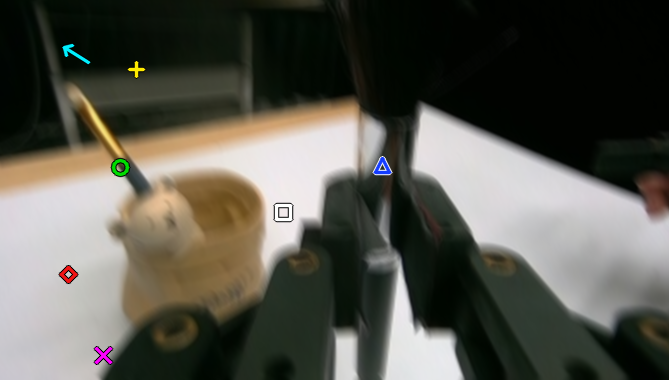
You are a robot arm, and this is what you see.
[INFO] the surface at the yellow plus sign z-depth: 59.8 inches
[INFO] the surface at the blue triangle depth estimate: 3.4 inches
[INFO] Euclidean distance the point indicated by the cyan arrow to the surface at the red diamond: 57.6 inches
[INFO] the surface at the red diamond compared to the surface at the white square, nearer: the surface at the red diamond
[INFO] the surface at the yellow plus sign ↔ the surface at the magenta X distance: 62.8 inches
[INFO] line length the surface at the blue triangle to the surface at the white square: 10.4 inches
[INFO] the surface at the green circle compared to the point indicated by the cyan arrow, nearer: the surface at the green circle
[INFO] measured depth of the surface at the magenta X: 8.2 inches
